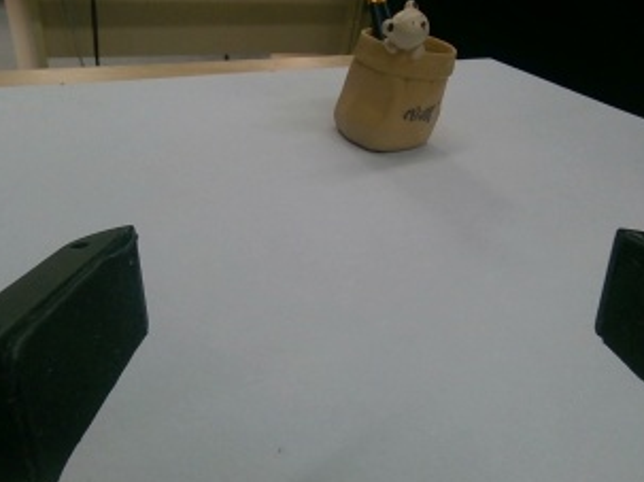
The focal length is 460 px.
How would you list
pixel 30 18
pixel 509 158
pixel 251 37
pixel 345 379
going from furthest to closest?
pixel 251 37
pixel 30 18
pixel 509 158
pixel 345 379

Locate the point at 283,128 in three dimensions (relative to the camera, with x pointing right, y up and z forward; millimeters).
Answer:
(-30, 89, 366)

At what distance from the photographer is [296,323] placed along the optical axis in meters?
0.20

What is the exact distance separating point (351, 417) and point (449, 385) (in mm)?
46

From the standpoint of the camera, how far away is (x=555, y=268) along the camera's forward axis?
0.27 meters

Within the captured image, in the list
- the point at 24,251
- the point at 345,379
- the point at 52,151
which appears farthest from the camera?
the point at 52,151

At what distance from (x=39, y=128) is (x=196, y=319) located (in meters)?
0.20

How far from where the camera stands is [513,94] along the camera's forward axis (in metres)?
0.55

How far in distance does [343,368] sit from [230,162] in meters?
0.17

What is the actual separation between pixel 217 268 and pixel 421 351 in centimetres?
10.2

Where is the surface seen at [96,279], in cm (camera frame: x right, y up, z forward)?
(-3.7, -0.6, 7.6)

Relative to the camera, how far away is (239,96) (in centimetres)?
40.7

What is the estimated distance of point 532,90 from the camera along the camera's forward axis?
0.58m

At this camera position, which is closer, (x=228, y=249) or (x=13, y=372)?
(x=13, y=372)

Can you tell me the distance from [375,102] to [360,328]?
0.19m

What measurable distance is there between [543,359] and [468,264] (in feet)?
0.22

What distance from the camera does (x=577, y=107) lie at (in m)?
0.55

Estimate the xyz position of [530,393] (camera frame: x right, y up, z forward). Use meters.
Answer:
(0.088, -0.064, 0.193)

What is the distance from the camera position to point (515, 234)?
29.5cm

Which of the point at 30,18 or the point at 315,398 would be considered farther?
the point at 30,18

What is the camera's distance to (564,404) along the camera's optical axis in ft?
0.63

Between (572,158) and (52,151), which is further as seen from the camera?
(572,158)

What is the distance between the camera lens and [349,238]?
10.27 inches
